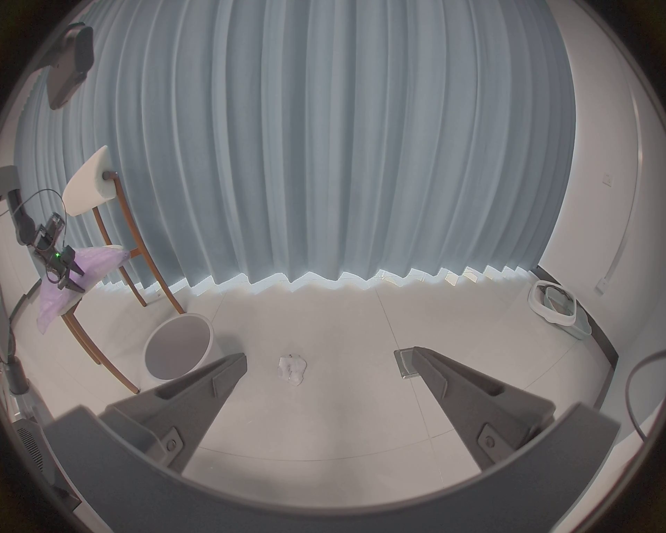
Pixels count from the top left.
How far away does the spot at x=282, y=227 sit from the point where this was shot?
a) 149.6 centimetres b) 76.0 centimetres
b) 76.0 centimetres
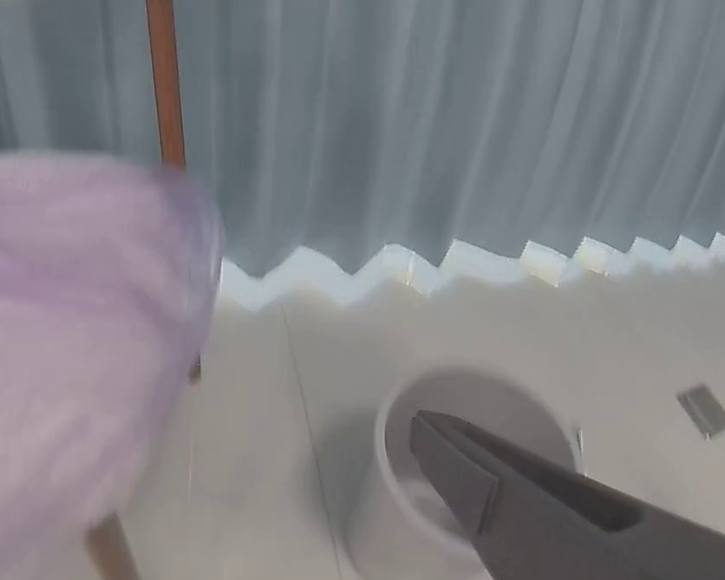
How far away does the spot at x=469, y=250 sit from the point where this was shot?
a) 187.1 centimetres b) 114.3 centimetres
b) 114.3 centimetres
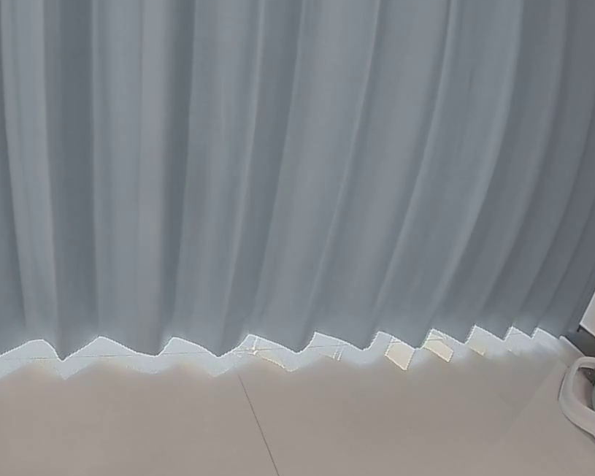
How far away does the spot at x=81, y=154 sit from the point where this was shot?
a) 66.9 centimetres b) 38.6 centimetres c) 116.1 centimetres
a) 66.9 centimetres
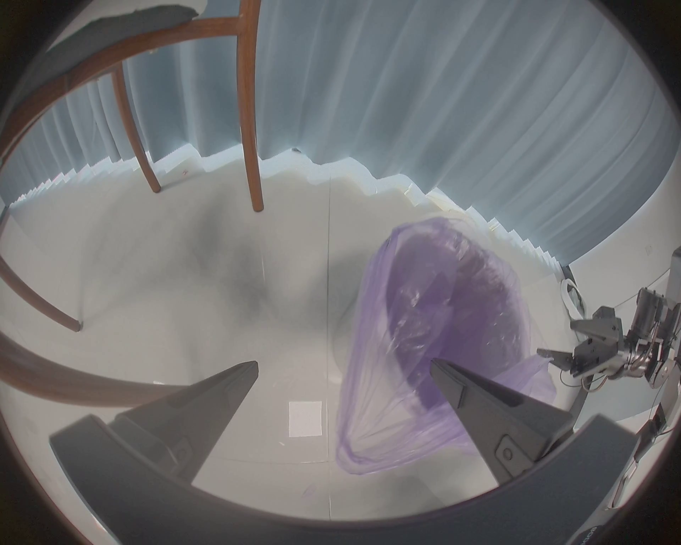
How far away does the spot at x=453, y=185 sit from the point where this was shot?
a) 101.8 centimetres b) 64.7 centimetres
b) 64.7 centimetres
